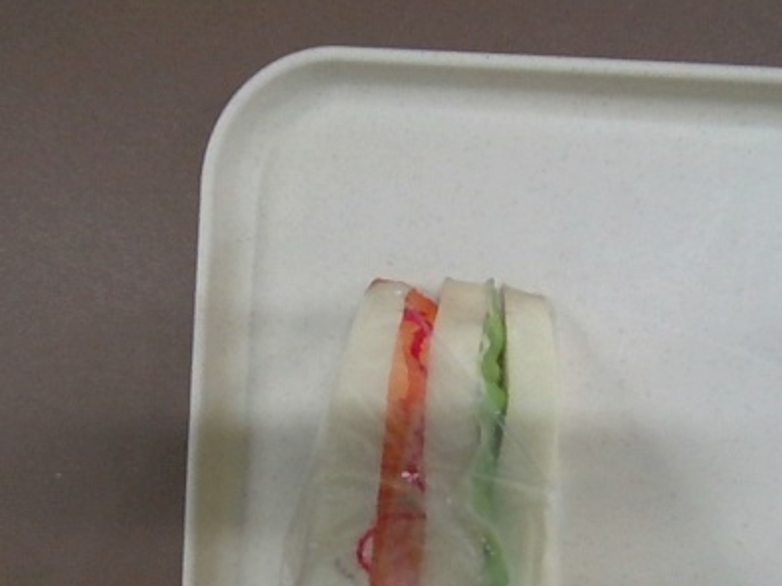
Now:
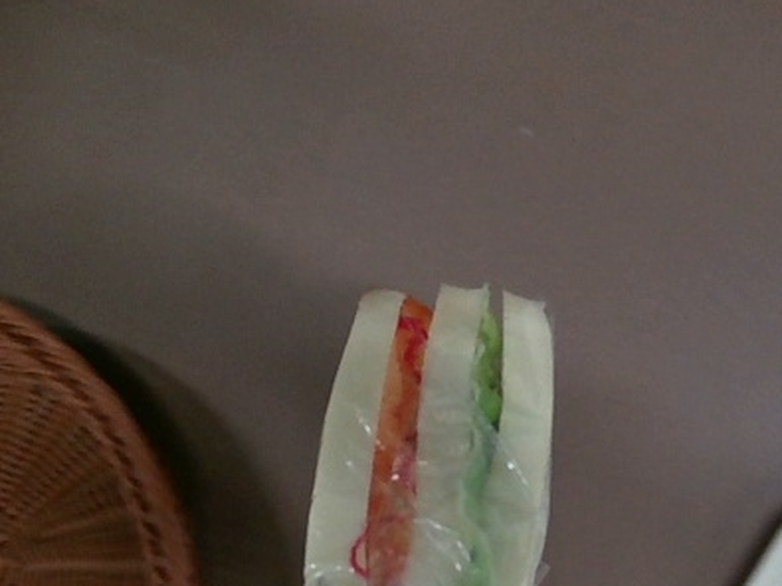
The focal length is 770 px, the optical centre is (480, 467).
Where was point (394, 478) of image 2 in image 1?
moved
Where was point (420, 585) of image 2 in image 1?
moved
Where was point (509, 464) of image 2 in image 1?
moved
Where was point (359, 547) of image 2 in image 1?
moved
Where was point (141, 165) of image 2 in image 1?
out of view
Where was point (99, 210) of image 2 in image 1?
out of view
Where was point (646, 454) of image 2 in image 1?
[12, 175]
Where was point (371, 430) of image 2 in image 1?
moved
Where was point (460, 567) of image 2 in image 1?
moved
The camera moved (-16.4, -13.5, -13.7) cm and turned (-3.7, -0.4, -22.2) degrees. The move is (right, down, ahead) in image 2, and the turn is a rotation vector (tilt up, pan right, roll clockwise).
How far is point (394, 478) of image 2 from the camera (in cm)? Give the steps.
In image 1: it moved, so can't triangulate
Estimated depth ≈ 16.4 cm
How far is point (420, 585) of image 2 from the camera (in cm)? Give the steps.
In image 1: it moved, so can't triangulate
Estimated depth ≈ 15.5 cm
